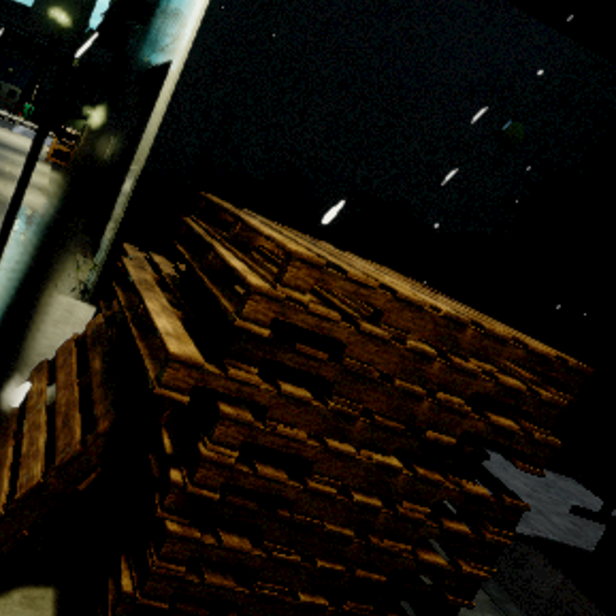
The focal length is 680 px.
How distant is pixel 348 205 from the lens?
12.3m

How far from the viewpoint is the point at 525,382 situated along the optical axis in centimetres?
404

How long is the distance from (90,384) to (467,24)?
10.2 meters

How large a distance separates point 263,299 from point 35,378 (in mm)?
2838

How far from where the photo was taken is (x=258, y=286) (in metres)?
3.16

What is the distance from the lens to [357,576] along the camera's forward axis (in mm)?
3922

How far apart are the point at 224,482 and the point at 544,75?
38.5ft

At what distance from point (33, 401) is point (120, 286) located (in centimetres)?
107

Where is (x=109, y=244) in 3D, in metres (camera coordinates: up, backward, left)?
(1.06, -10.88, 3.28)

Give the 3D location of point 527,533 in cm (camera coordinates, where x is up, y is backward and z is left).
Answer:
(-325, -1053, -309)

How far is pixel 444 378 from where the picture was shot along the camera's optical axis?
367 cm

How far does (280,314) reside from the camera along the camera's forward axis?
3251 mm

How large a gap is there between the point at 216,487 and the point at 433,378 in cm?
124

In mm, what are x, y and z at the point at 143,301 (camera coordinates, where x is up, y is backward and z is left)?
(38, -3826, 950)

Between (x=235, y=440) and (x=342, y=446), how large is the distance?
1.88 feet

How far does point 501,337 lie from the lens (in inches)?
148

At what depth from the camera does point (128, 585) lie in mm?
3532

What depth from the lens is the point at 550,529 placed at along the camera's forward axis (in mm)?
11275
